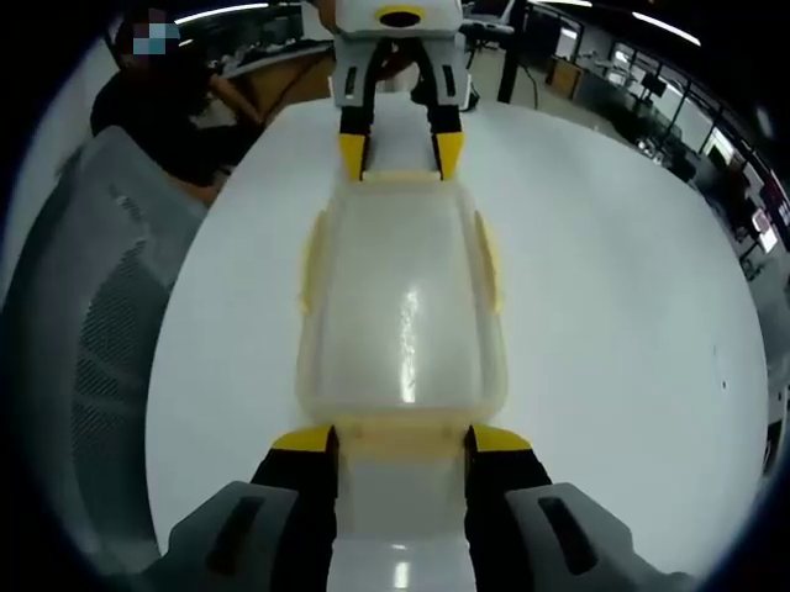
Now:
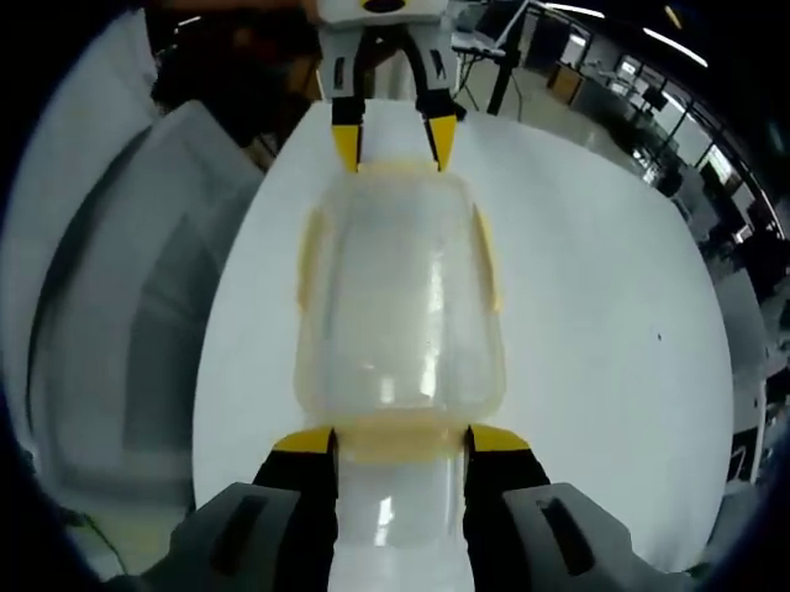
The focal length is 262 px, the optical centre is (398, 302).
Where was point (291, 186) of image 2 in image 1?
[234, 225]
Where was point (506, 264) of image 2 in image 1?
[571, 336]
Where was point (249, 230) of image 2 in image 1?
[179, 299]
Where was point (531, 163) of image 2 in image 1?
[570, 162]
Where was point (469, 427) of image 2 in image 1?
on the gripper
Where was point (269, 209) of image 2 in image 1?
[204, 263]
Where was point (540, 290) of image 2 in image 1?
[615, 370]
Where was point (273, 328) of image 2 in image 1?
[211, 464]
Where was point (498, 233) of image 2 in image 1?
[554, 280]
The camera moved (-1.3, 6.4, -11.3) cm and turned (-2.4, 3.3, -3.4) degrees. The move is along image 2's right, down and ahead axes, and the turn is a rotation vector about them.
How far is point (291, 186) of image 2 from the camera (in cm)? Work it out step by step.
Same point in image 1: (234, 225)
Lens distortion: too large to triangulate
Depth: about 29.0 cm
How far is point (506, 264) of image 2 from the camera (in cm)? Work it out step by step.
Same point in image 1: (571, 336)
Lens distortion: too large to triangulate
Depth: about 26.4 cm
